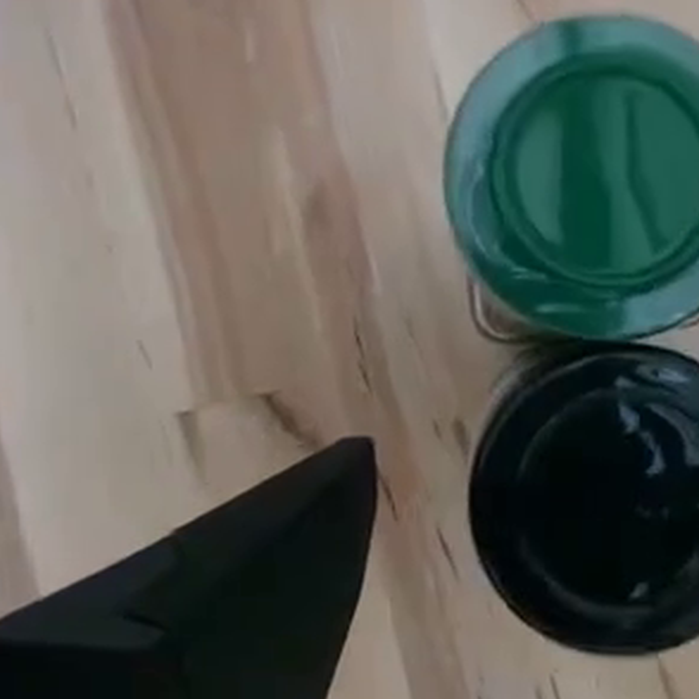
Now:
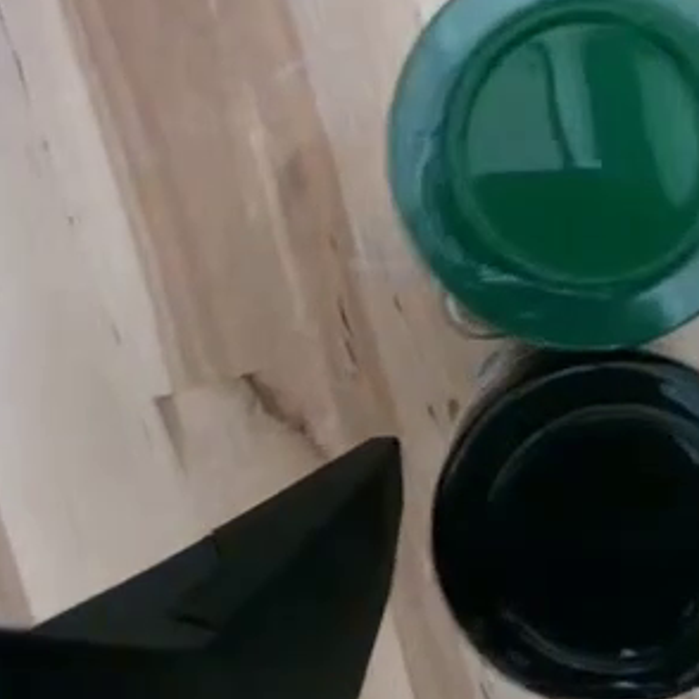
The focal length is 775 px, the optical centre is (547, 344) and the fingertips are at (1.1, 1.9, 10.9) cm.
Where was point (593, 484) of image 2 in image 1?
[607, 448]
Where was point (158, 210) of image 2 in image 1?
[190, 240]
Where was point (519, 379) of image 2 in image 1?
[537, 374]
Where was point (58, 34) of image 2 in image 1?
[108, 81]
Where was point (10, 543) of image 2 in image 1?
[28, 547]
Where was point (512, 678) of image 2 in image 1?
[533, 623]
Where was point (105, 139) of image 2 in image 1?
[145, 175]
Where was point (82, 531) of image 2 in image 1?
[99, 537]
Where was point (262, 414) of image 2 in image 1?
[281, 432]
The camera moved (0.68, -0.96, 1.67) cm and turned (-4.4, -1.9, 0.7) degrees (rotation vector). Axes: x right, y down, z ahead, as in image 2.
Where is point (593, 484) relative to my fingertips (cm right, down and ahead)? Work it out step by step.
Match in image 1: (607, 448)
Lens distortion: small
Without the rotation = (607, 448) rotated by (4.4, 1.9, -0.7) degrees = (633, 387)
Parallax in y = 387 - 484 = -97 px
Pixels from centre = 387 - 344 = 43 px
Depth = (focal length · move down - pixels from centre · move ahead) / parallax = (775 · (-0.96) - 43 · 1.67) / (-97) = (-744 - 71.81) / (-97) = -815.81 / (-97) = 8.4 cm
Right of the camera = (x - centre x) · depth / focal length = (593 - 547) · 8.4 / 775 = 0.5 cm
Down from the camera = (y - centre y) · depth / focal length = (484 - 344) · 8.4 / 775 = 1.5 cm
Offset = (right, down, depth) - fingertips = (0.5, 1.5, 8.4) - (1.1, 1.9, 10.9) = (-0.6, -0.4, -2.5) cm
Is that point where the fingertips would close? maybe
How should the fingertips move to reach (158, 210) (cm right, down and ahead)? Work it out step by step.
Match in image 1: (190, 240)
Lens distortion: small
Without the rotation = (190, 240) rotated by (4.4, 1.9, -0.7) degrees = (215, 185)
Parallax in x = 215 - 158 = 57 px
Pixels from centre = 215 - 547 = -332 px
Depth = (focal length · move right - pixels from centre · move ahead) / parallax = (775 · 0.68 - (-332) · 1.67) / 57 = (527 - (-554.44)) / 57 = 1081.44 / 57 = 19.0 cm
Right of the camera = (x - centre x) · depth / focal length = (158 - 547) · 19.0 / 775 = -9.5 cm
Down from the camera = (y - centre y) · depth / focal length = (210 - 344) · 19.0 / 775 = -3.3 cm
Offset = (right, down, depth) - fingertips = (-9.5, -3.3, 19.0) - (1.1, 1.9, 10.9) = (-10.6, -5.2, 8.1) cm
Is that point where the fingertips would close? no
